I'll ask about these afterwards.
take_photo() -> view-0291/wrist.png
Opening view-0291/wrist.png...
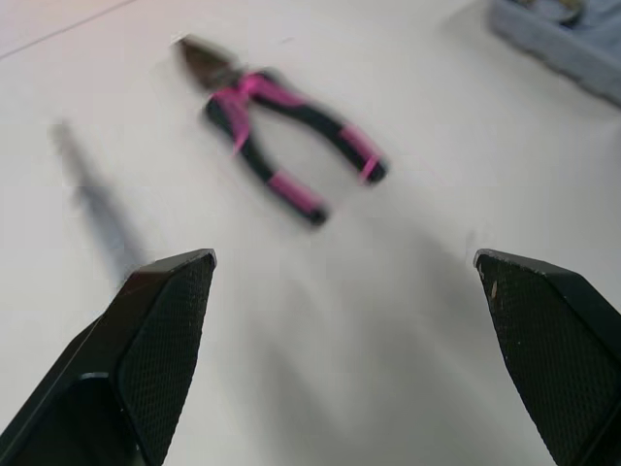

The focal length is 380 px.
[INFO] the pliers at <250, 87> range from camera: 0.209 meters
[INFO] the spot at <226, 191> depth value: 0.198 meters
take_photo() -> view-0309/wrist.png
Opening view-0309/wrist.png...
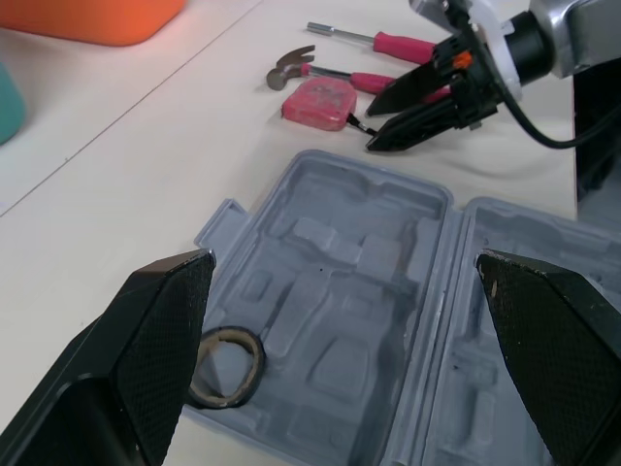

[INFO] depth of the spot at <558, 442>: 0.068 meters
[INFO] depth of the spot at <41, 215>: 0.293 meters
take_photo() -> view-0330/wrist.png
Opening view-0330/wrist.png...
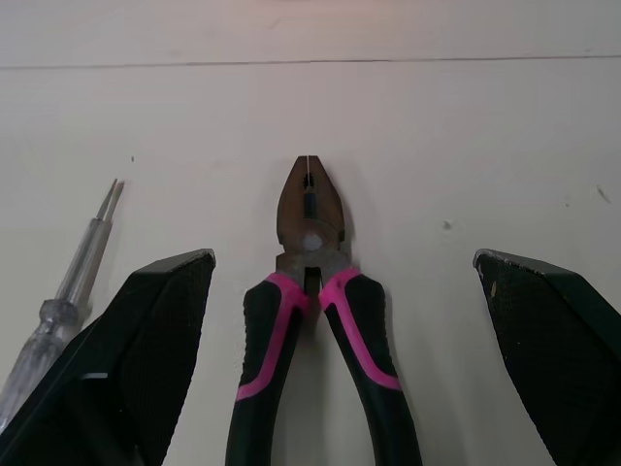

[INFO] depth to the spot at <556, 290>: 0.069 meters
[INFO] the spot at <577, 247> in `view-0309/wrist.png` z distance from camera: 0.246 meters
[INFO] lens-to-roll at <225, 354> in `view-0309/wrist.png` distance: 0.207 meters
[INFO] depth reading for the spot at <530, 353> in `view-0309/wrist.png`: 0.077 meters
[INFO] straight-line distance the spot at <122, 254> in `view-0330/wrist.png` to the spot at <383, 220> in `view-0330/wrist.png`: 0.117 meters
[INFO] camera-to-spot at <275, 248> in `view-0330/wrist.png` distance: 0.167 meters
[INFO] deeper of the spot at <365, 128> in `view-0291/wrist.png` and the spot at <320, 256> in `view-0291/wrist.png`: the spot at <365, 128> in `view-0291/wrist.png`
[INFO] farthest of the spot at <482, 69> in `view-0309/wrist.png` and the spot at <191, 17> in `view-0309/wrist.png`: the spot at <191, 17> in `view-0309/wrist.png`
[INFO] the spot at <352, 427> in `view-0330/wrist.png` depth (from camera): 0.125 meters
